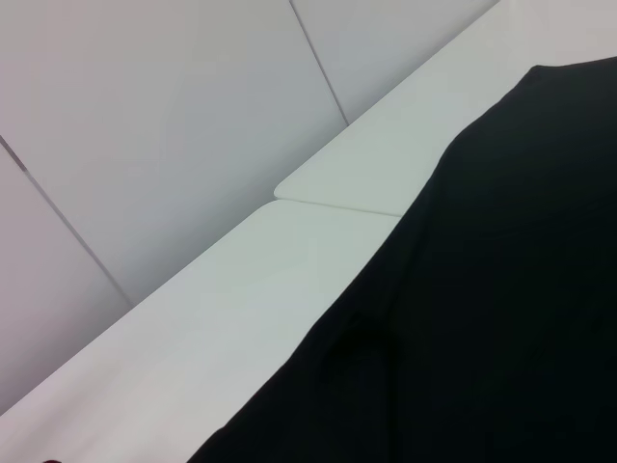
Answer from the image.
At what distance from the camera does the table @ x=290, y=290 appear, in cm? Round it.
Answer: Approximately 55cm
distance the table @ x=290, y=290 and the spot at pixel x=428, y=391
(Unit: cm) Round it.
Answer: Approximately 21cm
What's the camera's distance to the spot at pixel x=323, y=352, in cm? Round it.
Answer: Approximately 44cm
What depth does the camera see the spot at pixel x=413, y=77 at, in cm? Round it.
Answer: Approximately 91cm
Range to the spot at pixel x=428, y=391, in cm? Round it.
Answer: Approximately 37cm
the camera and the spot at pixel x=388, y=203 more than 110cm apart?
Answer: No
